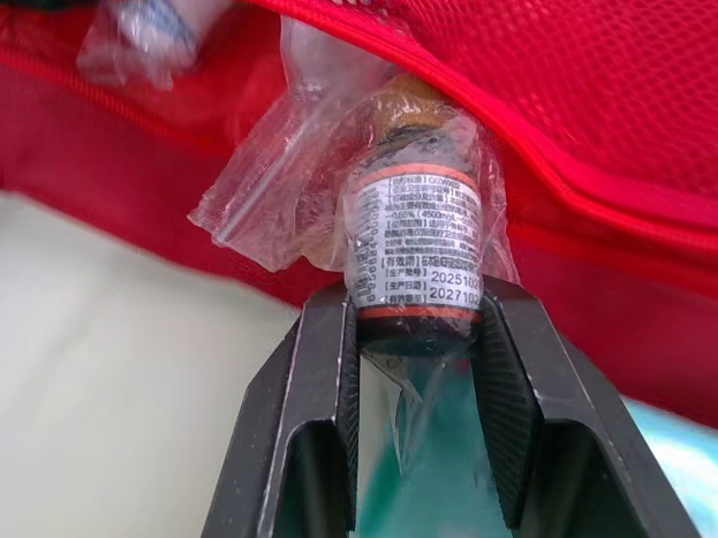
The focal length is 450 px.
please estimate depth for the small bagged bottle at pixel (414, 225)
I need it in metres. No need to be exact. 0.08 m.
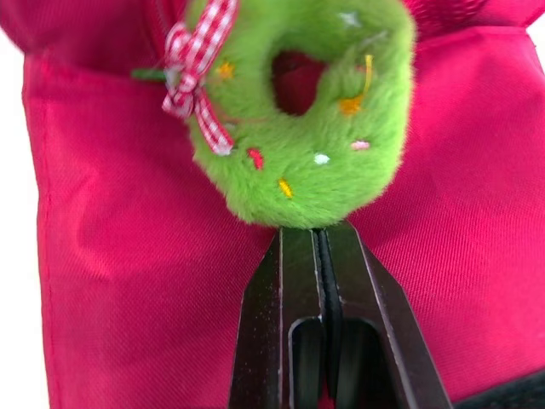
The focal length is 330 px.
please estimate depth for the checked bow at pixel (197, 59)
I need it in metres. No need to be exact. 0.08 m.
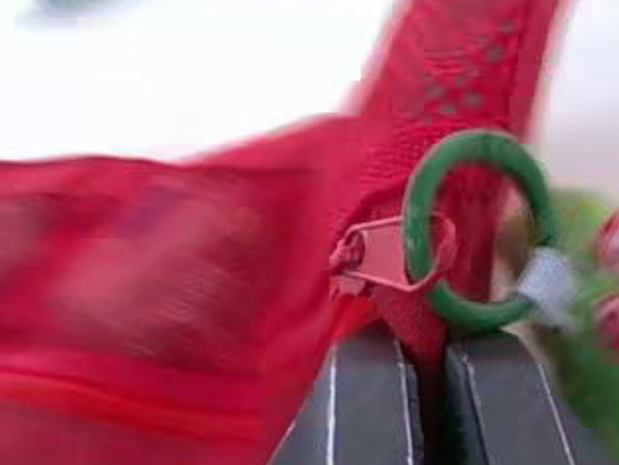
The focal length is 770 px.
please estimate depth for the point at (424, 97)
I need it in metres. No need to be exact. 0.11 m.
